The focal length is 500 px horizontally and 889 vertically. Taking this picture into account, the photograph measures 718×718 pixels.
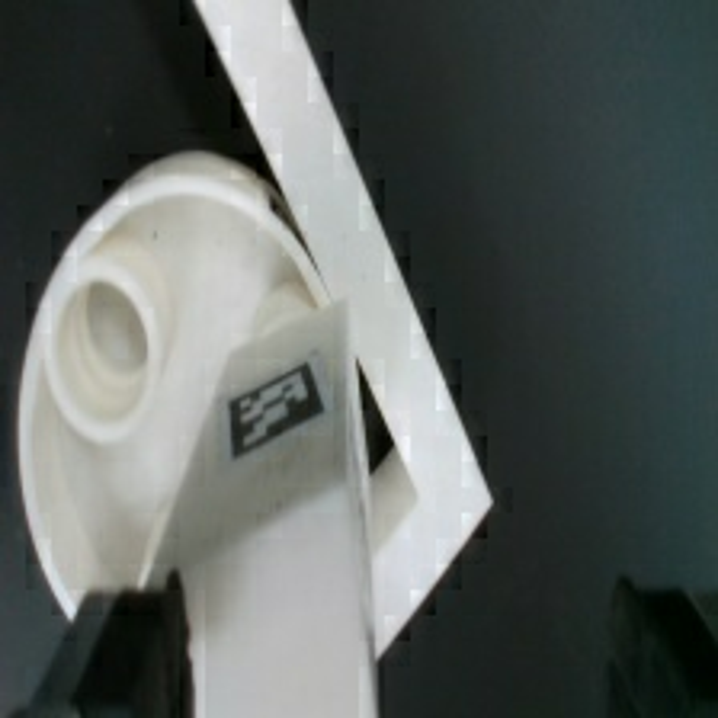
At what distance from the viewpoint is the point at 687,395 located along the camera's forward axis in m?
0.219

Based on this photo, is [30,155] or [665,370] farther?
[665,370]

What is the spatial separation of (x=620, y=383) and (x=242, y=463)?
6.77 inches

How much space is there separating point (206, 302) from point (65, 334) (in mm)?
41

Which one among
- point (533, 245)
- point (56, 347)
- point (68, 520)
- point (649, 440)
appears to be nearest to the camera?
point (56, 347)

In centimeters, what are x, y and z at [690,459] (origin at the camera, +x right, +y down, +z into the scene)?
(14.5, 2.7, 22.5)

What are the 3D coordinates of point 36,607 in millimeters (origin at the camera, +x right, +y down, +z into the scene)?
(-120, 53, 186)

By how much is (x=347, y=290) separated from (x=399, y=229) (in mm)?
38

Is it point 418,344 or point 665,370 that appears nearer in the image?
point 418,344

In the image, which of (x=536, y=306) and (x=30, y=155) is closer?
(x=30, y=155)

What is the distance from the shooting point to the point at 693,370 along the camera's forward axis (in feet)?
0.714

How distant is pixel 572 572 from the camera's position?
0.225 metres

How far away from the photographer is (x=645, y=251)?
204 mm

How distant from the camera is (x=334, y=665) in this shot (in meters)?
0.093

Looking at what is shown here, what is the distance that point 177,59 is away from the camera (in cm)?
16.3

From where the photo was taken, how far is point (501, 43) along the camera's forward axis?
0.180m

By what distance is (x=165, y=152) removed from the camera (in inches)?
6.57

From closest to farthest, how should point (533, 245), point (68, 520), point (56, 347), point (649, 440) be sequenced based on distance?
point (56, 347), point (68, 520), point (533, 245), point (649, 440)

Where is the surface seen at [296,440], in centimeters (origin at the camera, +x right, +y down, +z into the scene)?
(-1.3, 1.0, 10.1)

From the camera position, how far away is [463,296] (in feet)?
0.636

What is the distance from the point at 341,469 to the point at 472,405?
12.2cm

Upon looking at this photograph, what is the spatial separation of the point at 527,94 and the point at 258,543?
0.473ft

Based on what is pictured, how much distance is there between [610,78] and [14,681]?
0.843 ft
